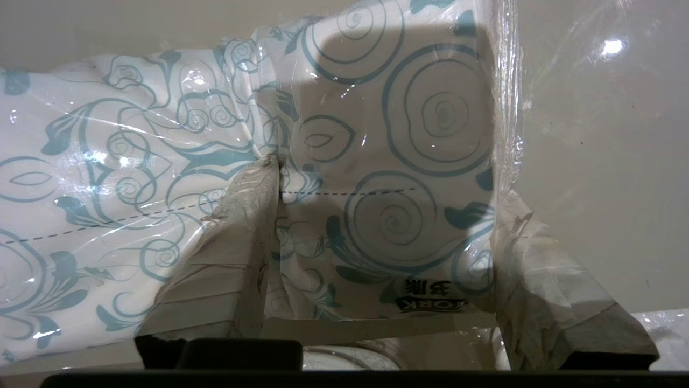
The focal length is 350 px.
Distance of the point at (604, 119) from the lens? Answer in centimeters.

26.1 centimeters

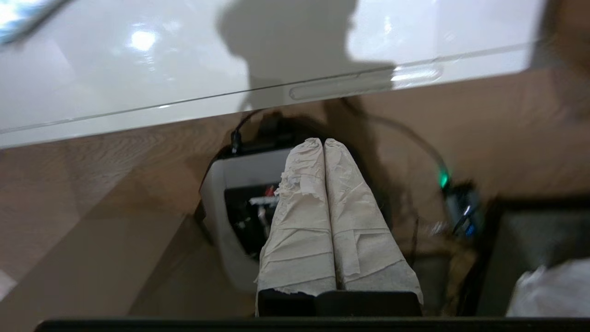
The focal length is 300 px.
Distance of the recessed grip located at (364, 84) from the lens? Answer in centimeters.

25.2 centimeters

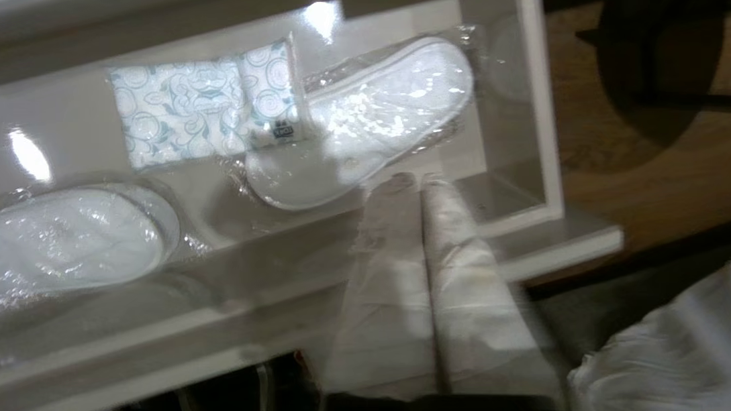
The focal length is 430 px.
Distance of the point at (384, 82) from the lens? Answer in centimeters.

46.4 centimeters

